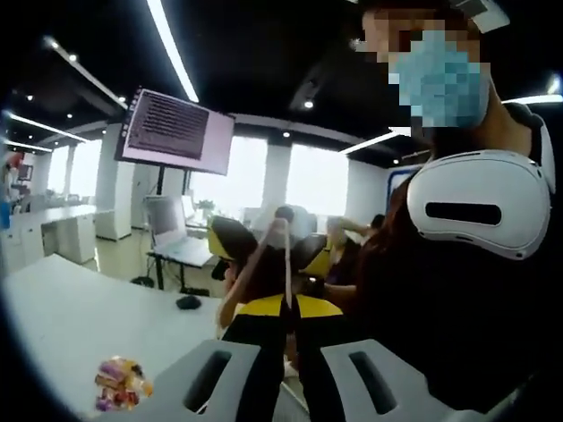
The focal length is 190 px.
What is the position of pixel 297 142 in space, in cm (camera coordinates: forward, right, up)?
(441.0, 38.5, 167.7)

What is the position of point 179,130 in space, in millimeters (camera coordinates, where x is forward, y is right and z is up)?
(705, -461, 359)

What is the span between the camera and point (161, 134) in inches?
25.20

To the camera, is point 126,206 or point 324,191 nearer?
point 126,206

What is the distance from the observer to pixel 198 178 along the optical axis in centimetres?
410.5

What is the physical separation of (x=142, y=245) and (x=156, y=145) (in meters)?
3.450

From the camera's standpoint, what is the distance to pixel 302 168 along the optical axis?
14.752 feet

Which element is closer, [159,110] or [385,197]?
[159,110]

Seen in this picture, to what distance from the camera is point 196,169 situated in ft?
2.643

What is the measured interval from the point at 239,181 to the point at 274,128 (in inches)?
58.32

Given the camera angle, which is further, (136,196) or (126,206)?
(136,196)

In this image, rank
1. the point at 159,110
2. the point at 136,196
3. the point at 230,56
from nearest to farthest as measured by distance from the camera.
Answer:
the point at 159,110 → the point at 230,56 → the point at 136,196

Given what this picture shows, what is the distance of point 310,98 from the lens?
2.662 metres

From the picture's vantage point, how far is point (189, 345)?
0.378 metres

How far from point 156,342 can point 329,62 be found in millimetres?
2864

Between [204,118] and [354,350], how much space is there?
98.9cm

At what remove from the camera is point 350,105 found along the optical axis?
2.708m

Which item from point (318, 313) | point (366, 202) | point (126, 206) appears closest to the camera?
point (318, 313)

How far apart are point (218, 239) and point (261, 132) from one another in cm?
451.4

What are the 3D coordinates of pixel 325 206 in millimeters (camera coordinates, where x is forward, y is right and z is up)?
(4642, 1095, 102)

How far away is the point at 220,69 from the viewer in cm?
206.3

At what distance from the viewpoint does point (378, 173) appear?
4797 millimetres

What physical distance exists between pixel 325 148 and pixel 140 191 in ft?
15.905
